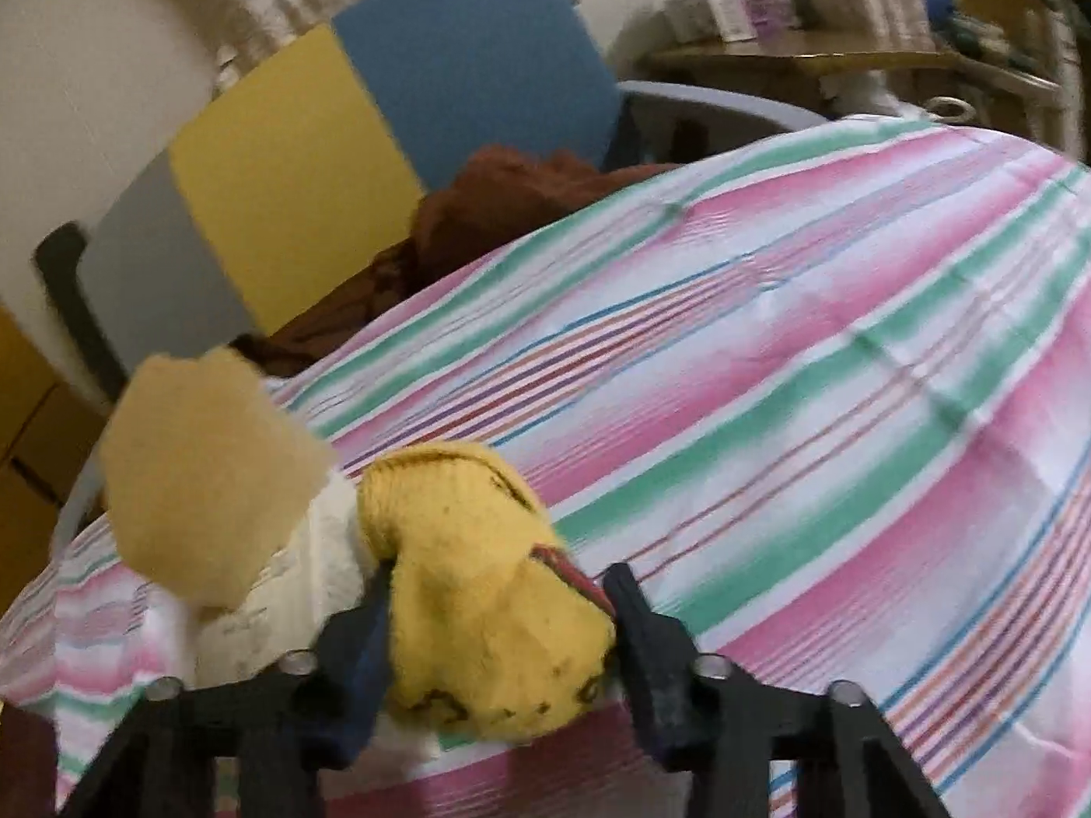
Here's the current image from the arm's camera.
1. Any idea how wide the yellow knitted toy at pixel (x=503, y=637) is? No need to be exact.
4 cm, roughly.
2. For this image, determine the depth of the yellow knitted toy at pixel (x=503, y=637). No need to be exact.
9 cm, roughly.
